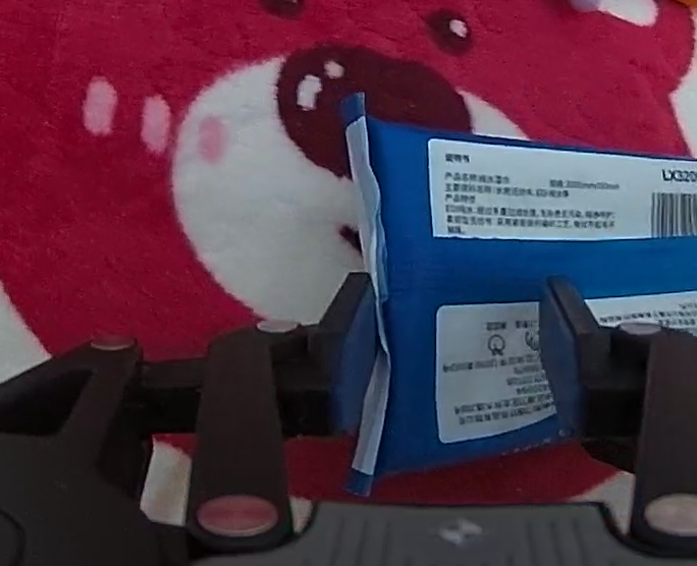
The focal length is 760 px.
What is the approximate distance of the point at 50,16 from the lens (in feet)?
0.58

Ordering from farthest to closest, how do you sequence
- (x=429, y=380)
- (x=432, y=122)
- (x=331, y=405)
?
(x=432, y=122) → (x=429, y=380) → (x=331, y=405)

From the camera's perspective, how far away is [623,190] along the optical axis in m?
0.17

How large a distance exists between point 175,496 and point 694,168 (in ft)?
0.49

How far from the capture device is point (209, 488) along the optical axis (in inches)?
2.82

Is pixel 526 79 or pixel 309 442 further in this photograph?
pixel 526 79

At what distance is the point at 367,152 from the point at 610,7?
13.0 centimetres

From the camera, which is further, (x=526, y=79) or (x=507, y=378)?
(x=526, y=79)

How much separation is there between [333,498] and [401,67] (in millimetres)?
115

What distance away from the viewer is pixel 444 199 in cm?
15.8

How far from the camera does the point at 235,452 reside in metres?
0.08

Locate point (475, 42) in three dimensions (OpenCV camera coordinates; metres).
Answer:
(0.037, -0.070, 0.212)

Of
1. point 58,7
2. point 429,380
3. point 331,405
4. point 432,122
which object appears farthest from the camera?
point 432,122

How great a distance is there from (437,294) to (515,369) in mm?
24

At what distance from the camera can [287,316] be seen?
183 mm

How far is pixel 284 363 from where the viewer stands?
0.368 ft

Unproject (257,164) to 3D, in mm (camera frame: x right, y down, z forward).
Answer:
(-23, -29, 188)

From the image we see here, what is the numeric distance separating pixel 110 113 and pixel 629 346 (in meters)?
0.13

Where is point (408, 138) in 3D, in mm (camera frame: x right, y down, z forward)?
(12, -30, 156)

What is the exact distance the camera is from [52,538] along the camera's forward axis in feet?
0.20

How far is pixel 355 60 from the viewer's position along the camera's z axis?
20.0 cm

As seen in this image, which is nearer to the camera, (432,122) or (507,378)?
(507,378)

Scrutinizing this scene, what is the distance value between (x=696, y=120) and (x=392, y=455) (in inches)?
6.42
